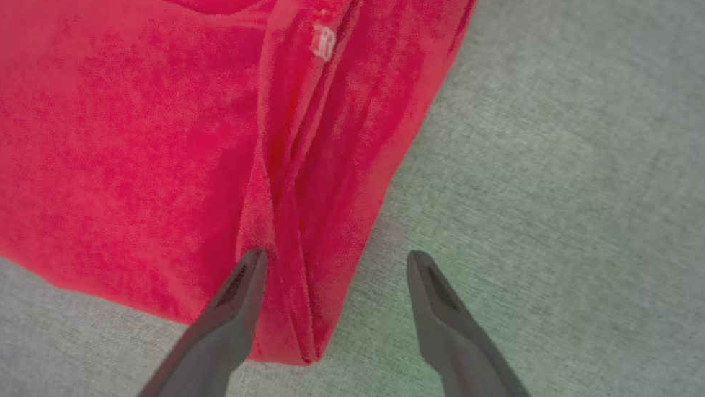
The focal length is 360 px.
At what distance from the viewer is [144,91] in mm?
105

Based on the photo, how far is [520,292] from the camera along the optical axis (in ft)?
0.395

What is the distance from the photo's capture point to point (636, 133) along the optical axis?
0.386 ft

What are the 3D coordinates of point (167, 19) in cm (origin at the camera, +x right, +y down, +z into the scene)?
(-5.4, -5.3, 10.0)

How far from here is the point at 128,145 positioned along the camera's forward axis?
4.26 inches

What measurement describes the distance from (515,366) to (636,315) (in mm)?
43

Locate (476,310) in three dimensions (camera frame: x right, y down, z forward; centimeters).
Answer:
(4.1, 3.7, 12.1)

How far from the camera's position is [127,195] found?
11.0 centimetres

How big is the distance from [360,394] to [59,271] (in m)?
0.111

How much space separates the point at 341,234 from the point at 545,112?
2.94 inches

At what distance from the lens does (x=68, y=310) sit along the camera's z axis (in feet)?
0.388

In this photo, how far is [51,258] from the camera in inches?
4.43

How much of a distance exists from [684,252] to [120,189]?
186 mm

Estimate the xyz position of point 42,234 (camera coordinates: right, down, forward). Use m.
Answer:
(-0.104, 0.012, 0.112)

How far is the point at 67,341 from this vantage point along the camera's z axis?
0.120m

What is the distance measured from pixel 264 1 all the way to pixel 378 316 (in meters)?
0.104

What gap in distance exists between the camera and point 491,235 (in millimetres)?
118

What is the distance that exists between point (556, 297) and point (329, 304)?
7.4cm
